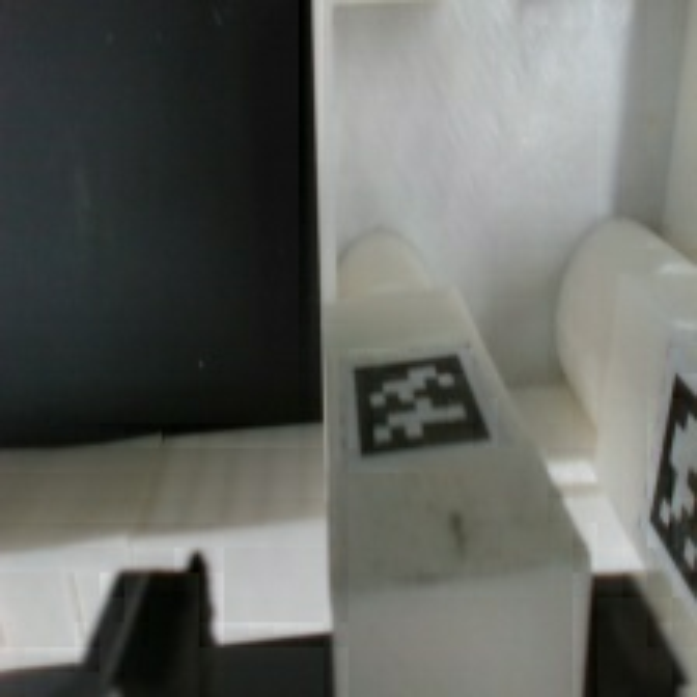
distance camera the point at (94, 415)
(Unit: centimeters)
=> 14.6 cm, roughly.
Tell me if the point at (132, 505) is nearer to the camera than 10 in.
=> yes
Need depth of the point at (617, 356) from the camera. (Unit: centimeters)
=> Estimated at 11.9 cm.
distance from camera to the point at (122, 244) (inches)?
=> 5.3 in from the camera.
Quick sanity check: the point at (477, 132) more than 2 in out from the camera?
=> yes
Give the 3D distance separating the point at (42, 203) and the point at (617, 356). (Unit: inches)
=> About 5.9 in apart.
